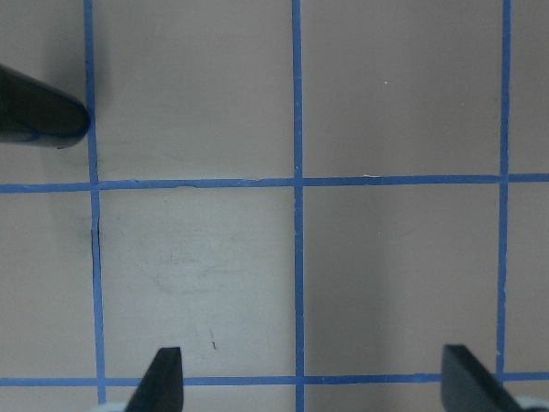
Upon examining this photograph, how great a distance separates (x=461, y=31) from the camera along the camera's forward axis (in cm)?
48.2

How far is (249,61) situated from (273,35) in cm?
4.0

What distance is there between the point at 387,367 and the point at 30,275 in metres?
0.440

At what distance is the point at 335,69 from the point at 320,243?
0.203 meters

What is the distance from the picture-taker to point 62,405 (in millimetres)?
518

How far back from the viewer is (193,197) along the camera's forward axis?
49.9cm

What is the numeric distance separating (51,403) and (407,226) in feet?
1.567

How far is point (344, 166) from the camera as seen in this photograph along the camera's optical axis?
494 millimetres

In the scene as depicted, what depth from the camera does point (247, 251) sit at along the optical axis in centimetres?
50.2

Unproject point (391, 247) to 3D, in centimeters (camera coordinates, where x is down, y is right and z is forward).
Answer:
(4.9, 13.8, 49.9)

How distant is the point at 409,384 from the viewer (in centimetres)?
50.9

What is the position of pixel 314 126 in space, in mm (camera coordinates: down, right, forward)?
(-93, 46, 491)

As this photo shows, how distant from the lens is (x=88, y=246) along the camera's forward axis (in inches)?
19.87

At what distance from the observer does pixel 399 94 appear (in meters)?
0.488

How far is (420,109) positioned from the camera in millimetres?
488

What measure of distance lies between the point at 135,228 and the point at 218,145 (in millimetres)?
139

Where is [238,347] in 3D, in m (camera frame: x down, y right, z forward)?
(0.169, -0.043, 0.510)

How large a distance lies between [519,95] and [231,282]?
39.8 cm
